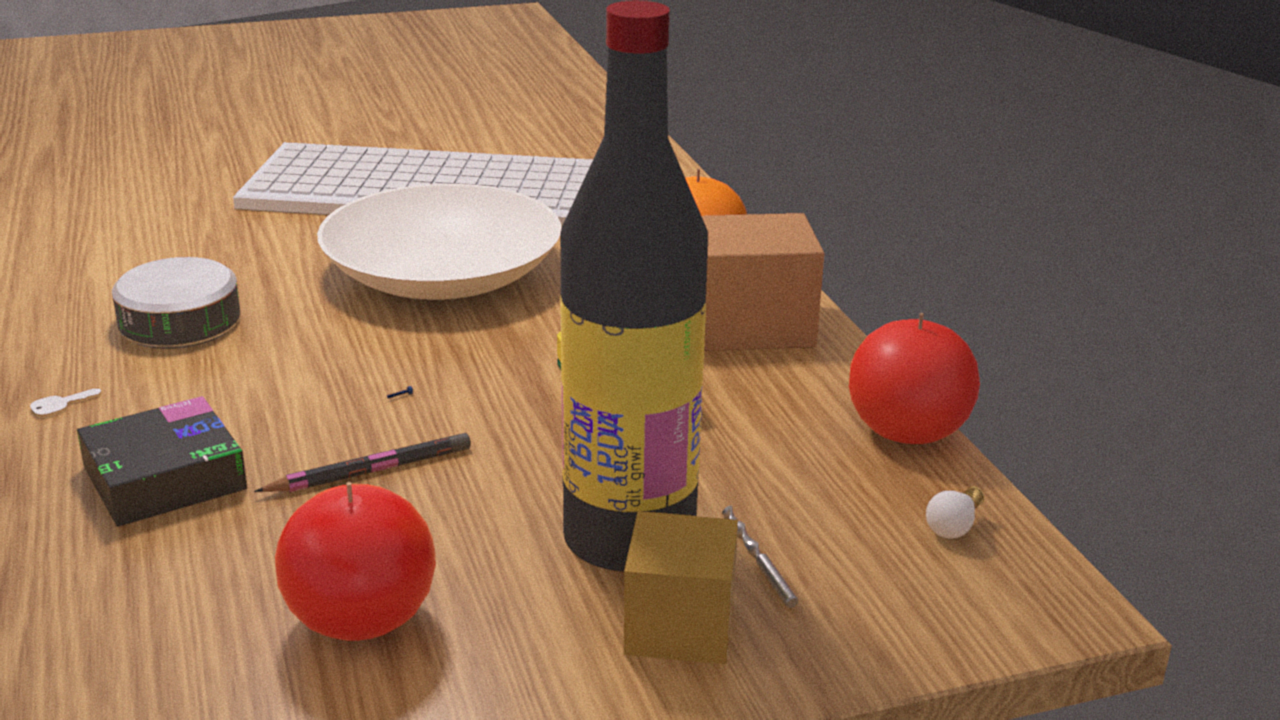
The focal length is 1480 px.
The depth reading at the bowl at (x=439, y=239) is 1.19 meters.
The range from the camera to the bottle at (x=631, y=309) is 0.73 meters.
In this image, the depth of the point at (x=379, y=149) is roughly 1.33 meters.
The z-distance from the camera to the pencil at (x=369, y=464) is 0.89 meters.
